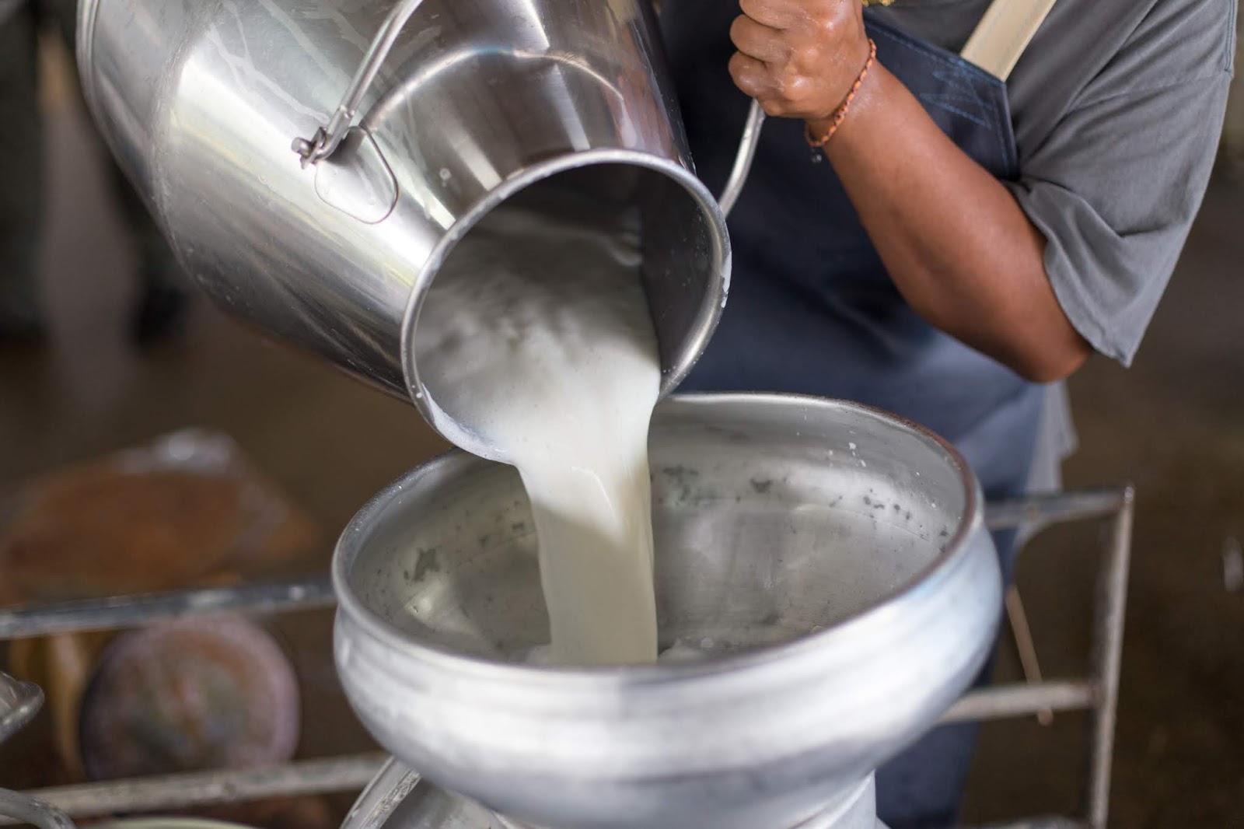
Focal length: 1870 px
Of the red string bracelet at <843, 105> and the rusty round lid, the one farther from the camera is the rusty round lid.
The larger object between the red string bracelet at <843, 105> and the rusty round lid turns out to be the rusty round lid.
